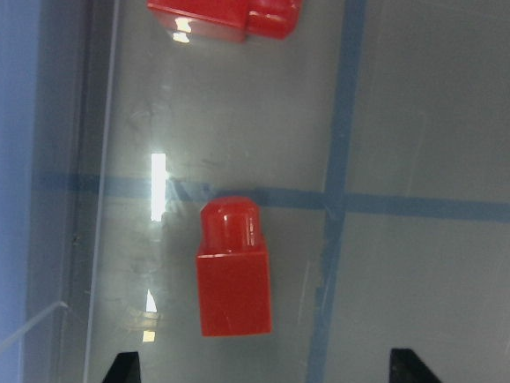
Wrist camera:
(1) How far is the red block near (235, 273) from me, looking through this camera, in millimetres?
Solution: I'd say 166 millimetres.
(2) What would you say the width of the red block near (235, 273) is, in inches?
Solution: 1.2 inches or so.
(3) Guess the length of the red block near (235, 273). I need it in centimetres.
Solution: I'd say 5.9 centimetres.
